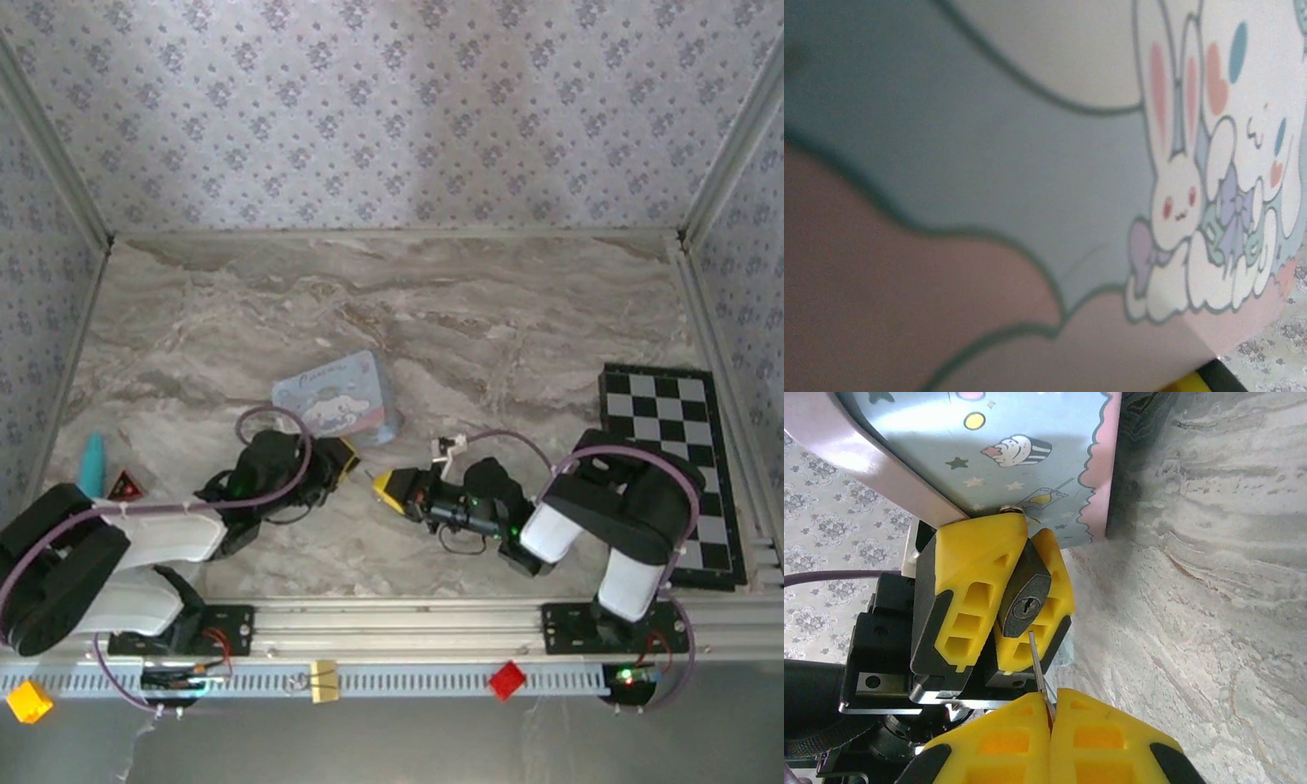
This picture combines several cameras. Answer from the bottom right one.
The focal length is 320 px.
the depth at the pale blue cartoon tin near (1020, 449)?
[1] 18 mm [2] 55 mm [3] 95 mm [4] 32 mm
3
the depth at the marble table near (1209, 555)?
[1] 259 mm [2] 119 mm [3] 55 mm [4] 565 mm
2
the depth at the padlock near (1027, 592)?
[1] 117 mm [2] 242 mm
1
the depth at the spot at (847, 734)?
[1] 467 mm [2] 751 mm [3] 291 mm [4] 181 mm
4
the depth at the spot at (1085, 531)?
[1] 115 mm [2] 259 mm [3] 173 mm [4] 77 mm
3
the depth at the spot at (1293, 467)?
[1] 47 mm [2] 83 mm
2
